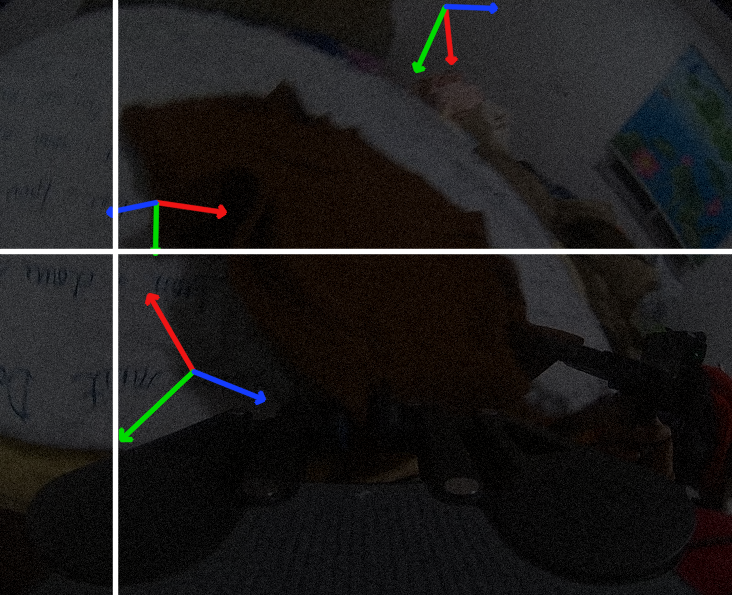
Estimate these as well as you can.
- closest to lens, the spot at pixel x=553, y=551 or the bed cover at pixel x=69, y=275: The spot at pixel x=553, y=551.
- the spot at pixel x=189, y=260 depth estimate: 18.5 centimetres.
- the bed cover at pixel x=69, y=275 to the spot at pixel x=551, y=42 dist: 274.9 centimetres.
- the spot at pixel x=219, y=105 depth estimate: 30.3 centimetres.
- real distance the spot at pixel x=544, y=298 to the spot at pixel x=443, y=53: 233.9 centimetres.
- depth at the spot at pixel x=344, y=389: 11.6 centimetres.
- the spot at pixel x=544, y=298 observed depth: 49.6 centimetres.
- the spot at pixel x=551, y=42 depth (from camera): 158.0 centimetres.
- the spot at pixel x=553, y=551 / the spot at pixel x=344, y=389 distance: 8.6 centimetres.
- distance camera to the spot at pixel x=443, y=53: 194.8 centimetres.
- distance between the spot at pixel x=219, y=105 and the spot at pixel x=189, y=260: 22.9 centimetres.
